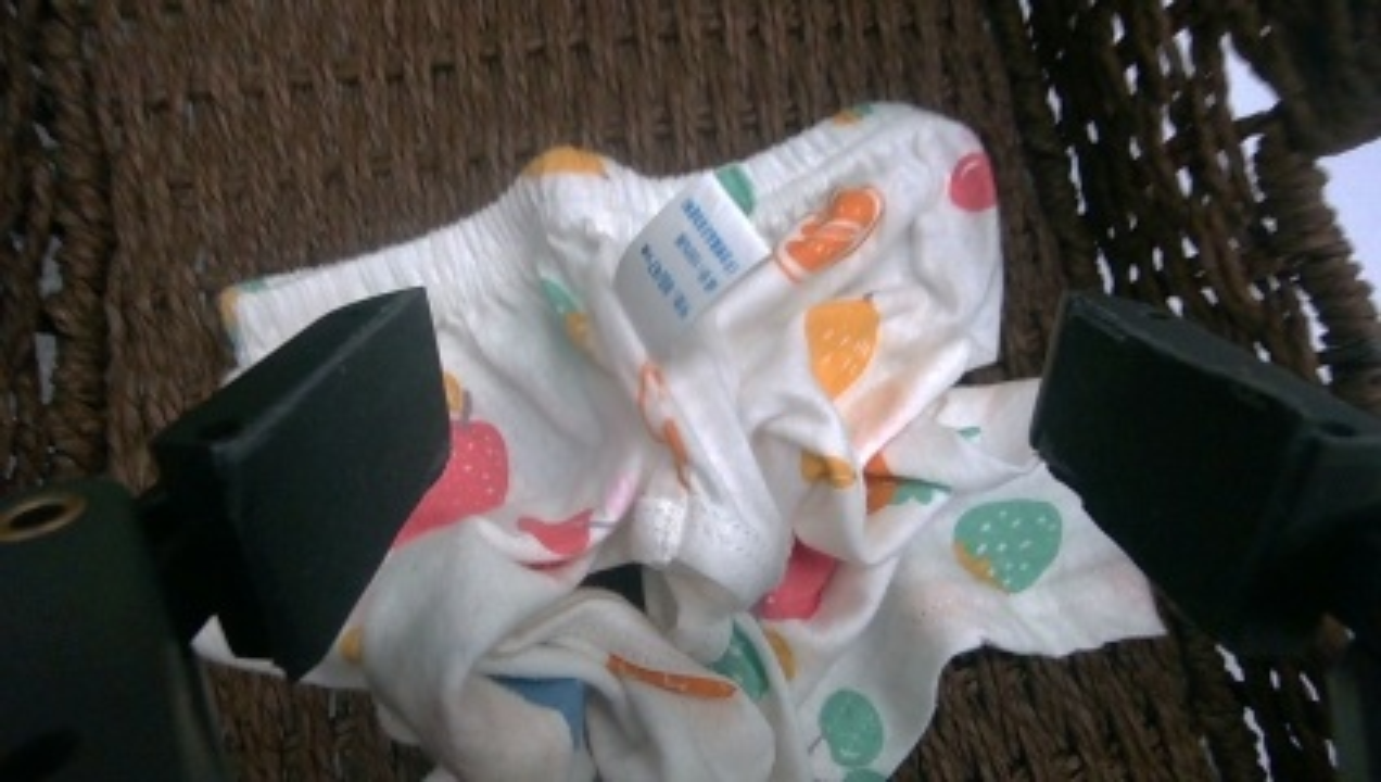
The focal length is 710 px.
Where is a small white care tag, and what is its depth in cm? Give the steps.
Position in the image: (698, 249)
Endpoints: (629, 315), (737, 211)
Span in the image = √((737 − 629)² + (315 − 211)²) = 150 px
Actual span ≈ 2.6 cm
Distance = focal length × actual span / span in the image = 710 × 2.6 / 150 = 12.3 cm
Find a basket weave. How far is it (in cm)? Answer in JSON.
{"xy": [245, 138], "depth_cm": 16.8}
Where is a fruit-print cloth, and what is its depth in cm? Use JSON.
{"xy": [835, 506], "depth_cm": 13.9}
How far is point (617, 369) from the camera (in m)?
0.125
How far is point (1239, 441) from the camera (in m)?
0.066
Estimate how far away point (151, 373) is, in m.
0.156
